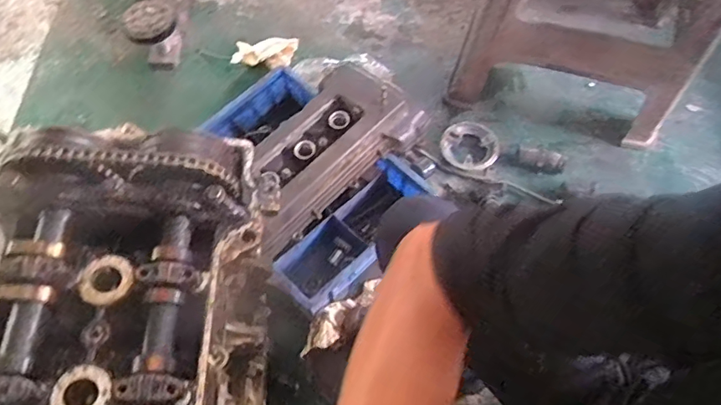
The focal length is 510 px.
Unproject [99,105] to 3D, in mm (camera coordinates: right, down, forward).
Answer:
(-674, -250, 1317)

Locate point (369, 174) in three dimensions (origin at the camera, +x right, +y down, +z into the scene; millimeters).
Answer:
(18, -56, 1024)

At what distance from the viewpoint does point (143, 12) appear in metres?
1.248

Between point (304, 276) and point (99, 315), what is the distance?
0.496 metres

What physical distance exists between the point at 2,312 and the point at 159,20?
1.061m

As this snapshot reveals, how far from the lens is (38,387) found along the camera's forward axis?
0.357m

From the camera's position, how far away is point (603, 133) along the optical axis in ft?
3.510

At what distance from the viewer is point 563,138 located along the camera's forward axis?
106.7cm

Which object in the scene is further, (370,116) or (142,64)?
(142,64)

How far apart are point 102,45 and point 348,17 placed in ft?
2.022

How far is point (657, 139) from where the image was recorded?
105.6 cm

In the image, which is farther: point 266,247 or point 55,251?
point 266,247

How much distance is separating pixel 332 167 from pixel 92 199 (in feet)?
1.672

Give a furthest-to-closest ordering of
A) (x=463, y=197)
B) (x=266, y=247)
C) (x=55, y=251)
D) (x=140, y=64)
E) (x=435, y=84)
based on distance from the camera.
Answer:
(x=140, y=64) → (x=435, y=84) → (x=463, y=197) → (x=266, y=247) → (x=55, y=251)

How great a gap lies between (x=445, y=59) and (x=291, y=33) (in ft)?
1.301

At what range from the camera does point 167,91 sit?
1354 millimetres

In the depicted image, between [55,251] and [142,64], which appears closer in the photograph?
[55,251]

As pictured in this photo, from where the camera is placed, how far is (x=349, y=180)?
35.79 inches

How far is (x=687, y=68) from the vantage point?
3.367 ft

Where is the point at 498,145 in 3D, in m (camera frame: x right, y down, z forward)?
(0.280, -0.117, 1.037)

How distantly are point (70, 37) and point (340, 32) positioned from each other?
651mm

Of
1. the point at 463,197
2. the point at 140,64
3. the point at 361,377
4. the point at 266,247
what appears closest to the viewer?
the point at 361,377

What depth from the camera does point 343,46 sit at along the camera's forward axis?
4.095ft
